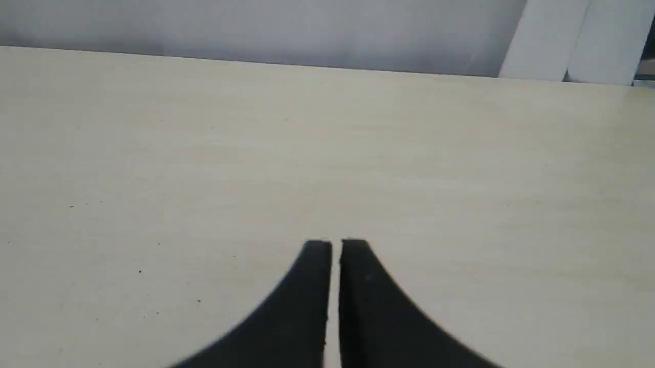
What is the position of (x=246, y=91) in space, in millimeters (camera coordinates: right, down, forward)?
(-107, -107, 600)

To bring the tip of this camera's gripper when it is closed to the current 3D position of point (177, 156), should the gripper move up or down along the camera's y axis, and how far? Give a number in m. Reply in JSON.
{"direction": "up", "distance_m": 0.043}

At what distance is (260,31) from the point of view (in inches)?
26.78

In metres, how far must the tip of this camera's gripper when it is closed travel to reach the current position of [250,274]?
0.229

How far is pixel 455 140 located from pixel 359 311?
47.7 cm

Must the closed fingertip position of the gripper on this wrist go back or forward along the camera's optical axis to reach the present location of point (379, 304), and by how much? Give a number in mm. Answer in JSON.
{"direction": "back", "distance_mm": 38}

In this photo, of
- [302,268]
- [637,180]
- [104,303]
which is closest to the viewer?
[302,268]

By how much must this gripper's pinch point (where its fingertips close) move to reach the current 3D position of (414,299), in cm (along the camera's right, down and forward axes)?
(6.0, 6.5, 20.9)

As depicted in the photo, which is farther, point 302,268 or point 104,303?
point 104,303

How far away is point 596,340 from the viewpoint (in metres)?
0.313

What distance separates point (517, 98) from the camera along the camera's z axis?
645 mm

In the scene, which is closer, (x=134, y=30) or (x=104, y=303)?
(x=104, y=303)

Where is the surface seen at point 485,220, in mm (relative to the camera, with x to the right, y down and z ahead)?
(141, 42, 412)

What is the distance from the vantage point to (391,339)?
0.071m

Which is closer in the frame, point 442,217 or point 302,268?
point 302,268

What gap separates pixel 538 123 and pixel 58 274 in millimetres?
542

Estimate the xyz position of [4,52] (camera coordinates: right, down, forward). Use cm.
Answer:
(-45.5, -17.0, 64.4)

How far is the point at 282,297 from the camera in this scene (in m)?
0.085

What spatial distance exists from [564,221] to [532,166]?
0.092 meters

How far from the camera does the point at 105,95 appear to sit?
0.558 meters

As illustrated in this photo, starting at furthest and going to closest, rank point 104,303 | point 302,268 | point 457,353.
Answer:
point 104,303 → point 302,268 → point 457,353

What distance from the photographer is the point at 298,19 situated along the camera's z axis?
0.669 m

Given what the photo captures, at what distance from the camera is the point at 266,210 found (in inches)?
15.73

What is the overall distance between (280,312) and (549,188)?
0.447 m

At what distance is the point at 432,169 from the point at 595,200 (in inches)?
6.22

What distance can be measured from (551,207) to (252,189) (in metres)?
0.283

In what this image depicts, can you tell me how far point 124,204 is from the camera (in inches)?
15.45
